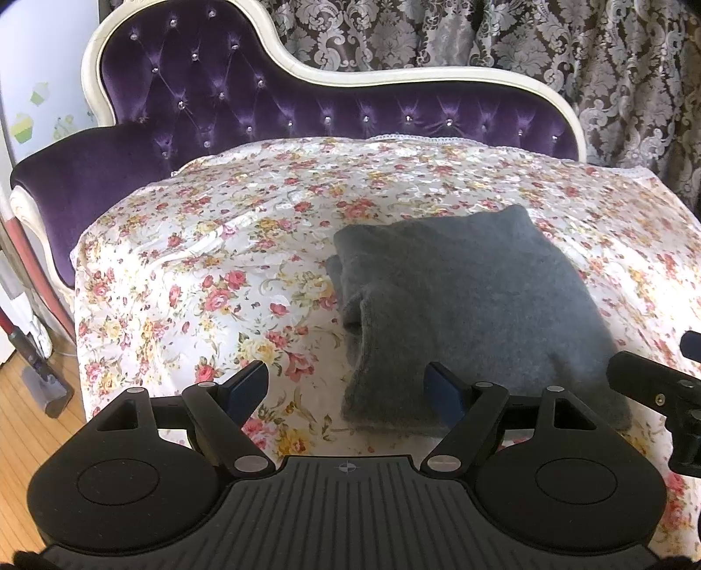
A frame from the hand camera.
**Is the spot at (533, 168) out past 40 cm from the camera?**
yes

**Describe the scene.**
A black robot gripper is held over a surface draped in floral fabric, with a folded grey cloth lying on it. Behind it is a curved, purple tufted backrest with a cream frame. A patterned curtain hangs in the background, and a strip of wooden floor shows at the left.

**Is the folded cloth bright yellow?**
No, it's grey.

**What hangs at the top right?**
It is a curtain with an ornate pattern.

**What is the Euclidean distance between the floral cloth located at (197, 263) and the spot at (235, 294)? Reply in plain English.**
About 7.9 cm apart.

